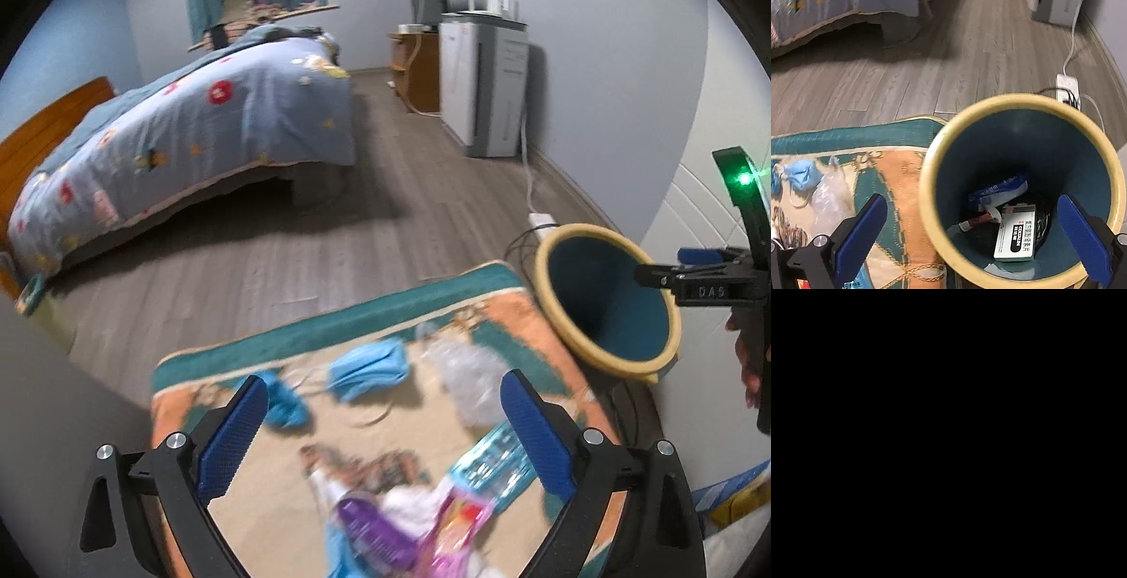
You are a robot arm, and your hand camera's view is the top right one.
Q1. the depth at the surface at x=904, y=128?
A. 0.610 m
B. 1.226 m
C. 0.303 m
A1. C

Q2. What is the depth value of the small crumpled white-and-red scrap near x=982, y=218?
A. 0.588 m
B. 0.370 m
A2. B

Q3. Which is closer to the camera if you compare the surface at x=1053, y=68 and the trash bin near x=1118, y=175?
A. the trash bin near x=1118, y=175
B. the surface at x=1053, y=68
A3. A

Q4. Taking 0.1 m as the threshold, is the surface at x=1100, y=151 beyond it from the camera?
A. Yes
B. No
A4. A

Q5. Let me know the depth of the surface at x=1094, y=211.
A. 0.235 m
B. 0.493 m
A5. A

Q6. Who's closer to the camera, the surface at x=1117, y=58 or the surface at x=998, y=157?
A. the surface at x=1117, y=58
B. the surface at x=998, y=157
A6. B

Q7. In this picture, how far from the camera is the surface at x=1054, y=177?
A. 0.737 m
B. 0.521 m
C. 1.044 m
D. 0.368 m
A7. D

